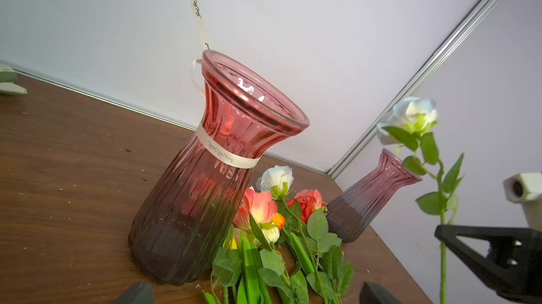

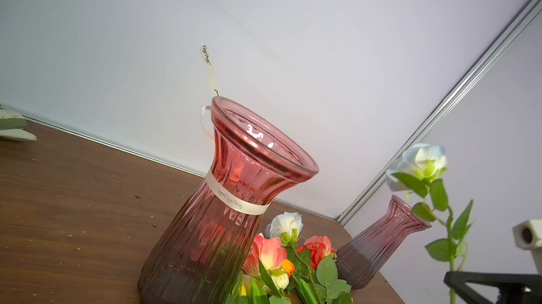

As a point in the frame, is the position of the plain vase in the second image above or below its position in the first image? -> Below
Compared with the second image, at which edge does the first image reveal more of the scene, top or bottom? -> Bottom
